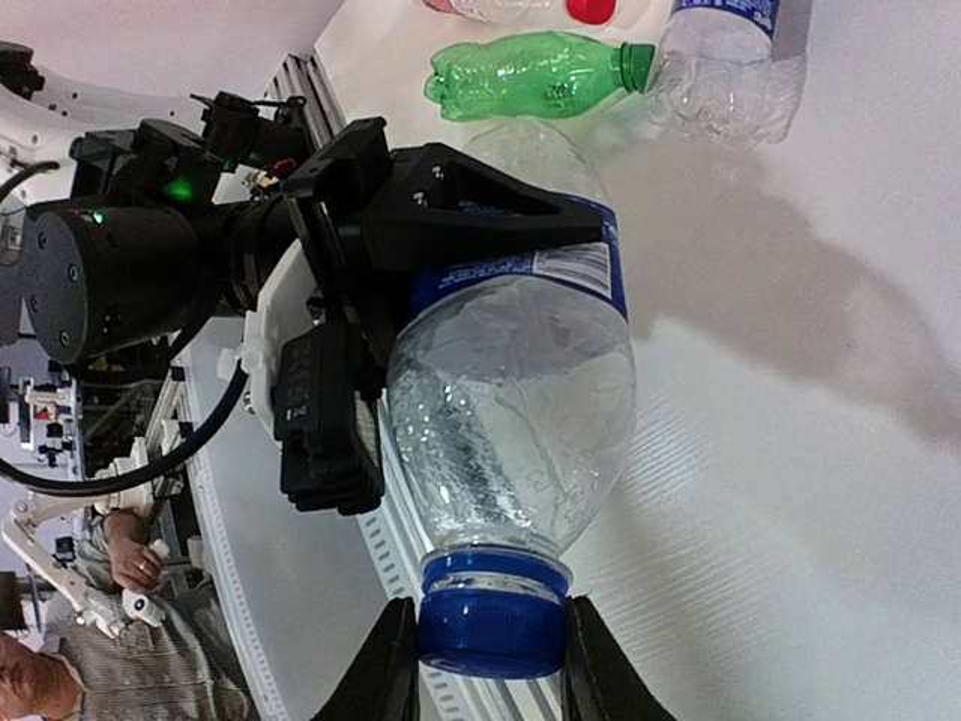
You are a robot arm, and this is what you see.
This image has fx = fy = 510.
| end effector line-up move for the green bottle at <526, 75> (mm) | 28 to the right, 128 up |
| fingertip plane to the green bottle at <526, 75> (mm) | 279 |
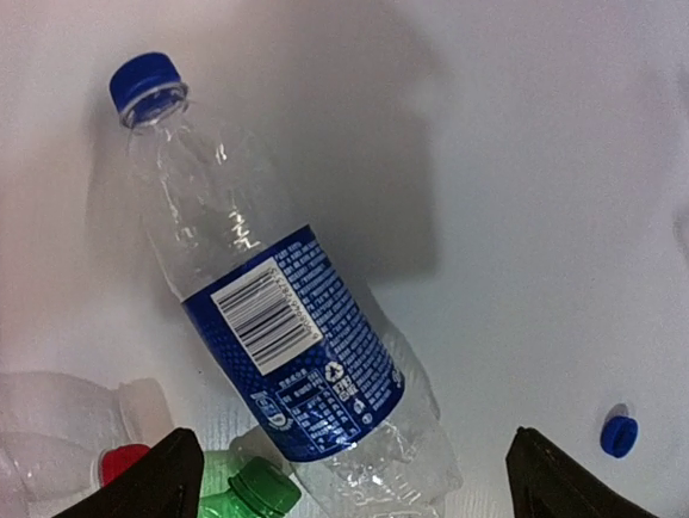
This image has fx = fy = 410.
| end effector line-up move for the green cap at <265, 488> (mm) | 39 to the left, 75 down |
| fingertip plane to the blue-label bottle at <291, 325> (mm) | 48 |
